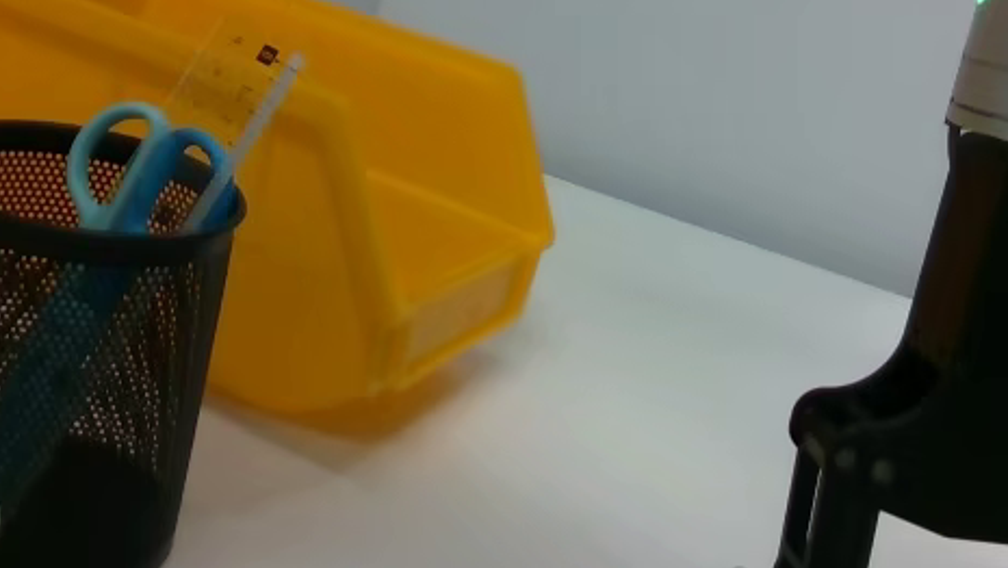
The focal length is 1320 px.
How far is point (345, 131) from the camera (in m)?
0.409
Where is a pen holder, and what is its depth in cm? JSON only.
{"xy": [53, 343], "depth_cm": 31.4}
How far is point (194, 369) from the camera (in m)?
0.342
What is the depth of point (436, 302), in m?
0.448
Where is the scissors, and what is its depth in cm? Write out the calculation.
Pixel: (163, 148)
Edge pixels: (150, 105), (150, 215)
Size in the image = 215 - 105 = 110 px
Actual size: about 3.0 cm
Depth = focal length * actual size / size in the image = 1320 * 3.0 / 110 = 36.0 cm
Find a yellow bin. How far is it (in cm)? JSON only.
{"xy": [365, 220], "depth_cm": 41.4}
